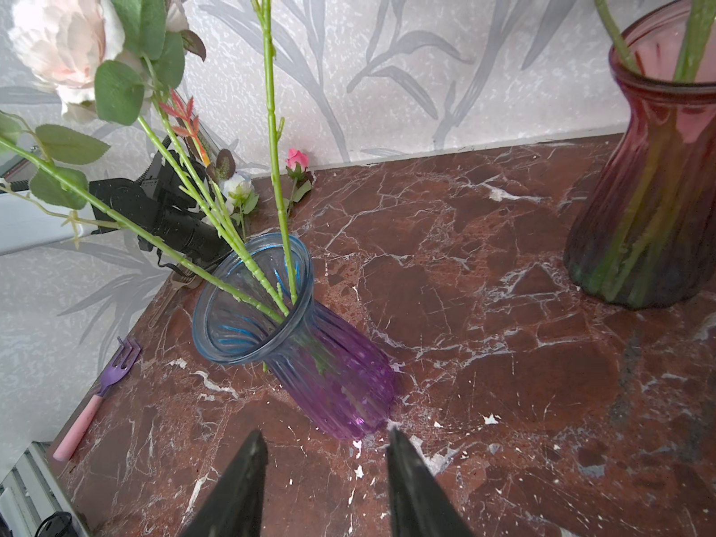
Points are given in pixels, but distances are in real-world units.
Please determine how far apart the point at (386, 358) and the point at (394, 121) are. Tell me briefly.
About 43.3 centimeters, straight-line.
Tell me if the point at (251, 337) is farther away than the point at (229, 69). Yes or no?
no
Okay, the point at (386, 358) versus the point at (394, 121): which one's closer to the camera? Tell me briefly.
Looks like the point at (386, 358).
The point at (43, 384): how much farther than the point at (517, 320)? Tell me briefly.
About 17.8 centimeters.
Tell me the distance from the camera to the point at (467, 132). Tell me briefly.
56.6 centimeters from the camera.
